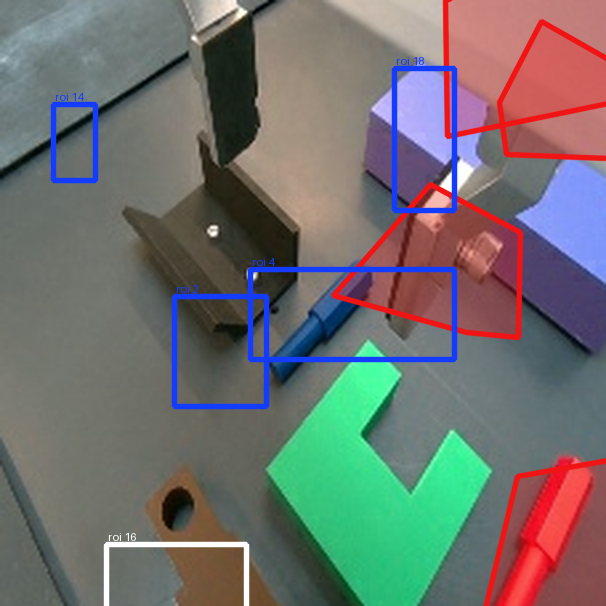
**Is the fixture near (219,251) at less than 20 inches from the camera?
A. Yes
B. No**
A. Yes

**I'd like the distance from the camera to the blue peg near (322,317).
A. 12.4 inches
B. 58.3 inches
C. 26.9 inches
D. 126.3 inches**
A. 12.4 inches

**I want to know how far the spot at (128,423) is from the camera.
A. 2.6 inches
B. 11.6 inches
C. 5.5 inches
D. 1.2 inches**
B. 11.6 inches

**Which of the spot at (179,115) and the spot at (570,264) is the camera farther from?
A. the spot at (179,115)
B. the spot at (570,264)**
A. the spot at (179,115)

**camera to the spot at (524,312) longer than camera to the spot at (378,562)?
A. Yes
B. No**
A. Yes

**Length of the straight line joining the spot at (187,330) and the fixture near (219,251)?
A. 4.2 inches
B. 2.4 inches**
B. 2.4 inches

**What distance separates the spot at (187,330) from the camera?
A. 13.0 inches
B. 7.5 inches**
A. 13.0 inches

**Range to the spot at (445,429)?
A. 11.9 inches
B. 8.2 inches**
A. 11.9 inches

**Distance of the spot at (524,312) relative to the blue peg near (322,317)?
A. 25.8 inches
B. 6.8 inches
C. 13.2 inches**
B. 6.8 inches

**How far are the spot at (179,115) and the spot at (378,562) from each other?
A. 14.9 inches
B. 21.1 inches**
A. 14.9 inches

